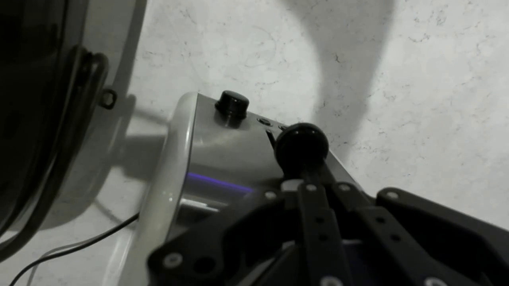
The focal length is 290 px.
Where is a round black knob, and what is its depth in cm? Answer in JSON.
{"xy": [232, 104], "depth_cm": 24.3}
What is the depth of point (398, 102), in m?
0.334
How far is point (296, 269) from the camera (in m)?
0.084
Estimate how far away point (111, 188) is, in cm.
32.4
